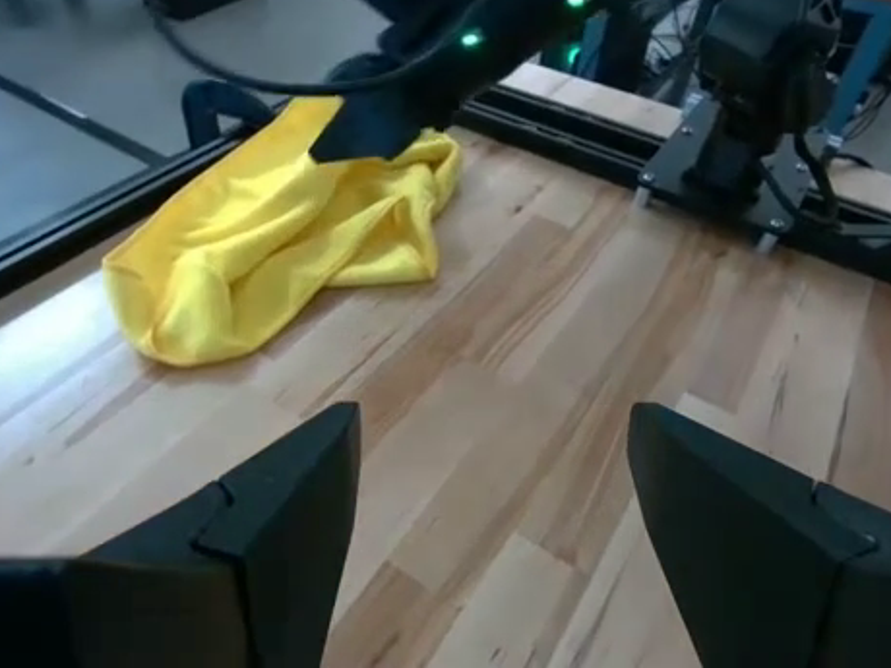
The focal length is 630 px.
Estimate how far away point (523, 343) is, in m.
0.426
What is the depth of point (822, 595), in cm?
6.1
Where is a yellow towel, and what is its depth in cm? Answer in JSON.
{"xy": [285, 225], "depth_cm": 44.9}
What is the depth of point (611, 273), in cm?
48.6
